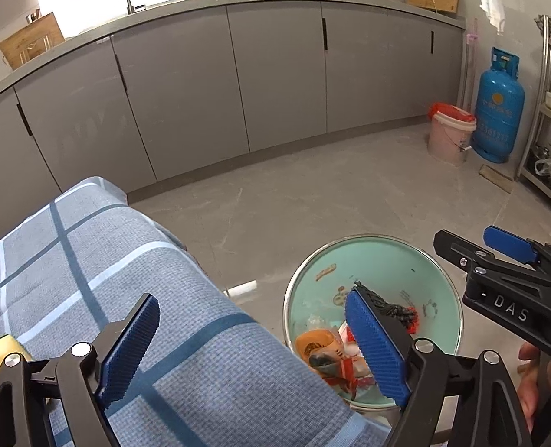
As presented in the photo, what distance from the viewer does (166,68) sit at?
0.79 m

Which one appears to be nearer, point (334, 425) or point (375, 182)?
point (334, 425)

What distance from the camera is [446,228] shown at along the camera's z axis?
0.86 m

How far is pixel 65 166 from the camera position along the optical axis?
0.81 metres

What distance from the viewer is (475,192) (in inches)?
39.12

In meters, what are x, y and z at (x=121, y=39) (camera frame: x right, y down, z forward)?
(-0.506, -0.636, 0.640)

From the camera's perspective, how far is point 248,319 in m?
0.18

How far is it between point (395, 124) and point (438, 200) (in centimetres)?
65.0

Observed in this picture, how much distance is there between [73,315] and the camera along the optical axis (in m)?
0.16

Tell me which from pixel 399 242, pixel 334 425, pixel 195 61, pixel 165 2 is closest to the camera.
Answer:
pixel 334 425

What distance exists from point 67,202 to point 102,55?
72.8 cm

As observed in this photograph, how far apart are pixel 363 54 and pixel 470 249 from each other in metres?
1.26

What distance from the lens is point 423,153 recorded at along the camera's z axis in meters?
1.24

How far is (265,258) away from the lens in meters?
0.84

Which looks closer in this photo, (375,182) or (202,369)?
(202,369)

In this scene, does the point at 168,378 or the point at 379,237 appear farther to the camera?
the point at 379,237

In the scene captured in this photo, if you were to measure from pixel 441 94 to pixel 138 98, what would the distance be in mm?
1782

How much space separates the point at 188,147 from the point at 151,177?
207 millimetres

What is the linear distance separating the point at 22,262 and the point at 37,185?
3.037 ft

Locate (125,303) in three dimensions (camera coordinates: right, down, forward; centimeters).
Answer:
(-11.3, 6.2, 17.4)

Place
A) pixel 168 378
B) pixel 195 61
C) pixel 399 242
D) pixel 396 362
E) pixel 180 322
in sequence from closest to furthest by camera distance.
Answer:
pixel 396 362 → pixel 168 378 → pixel 180 322 → pixel 399 242 → pixel 195 61

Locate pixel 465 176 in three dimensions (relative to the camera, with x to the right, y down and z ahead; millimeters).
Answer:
(962, -230, 1082)

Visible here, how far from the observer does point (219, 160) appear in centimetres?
112.5
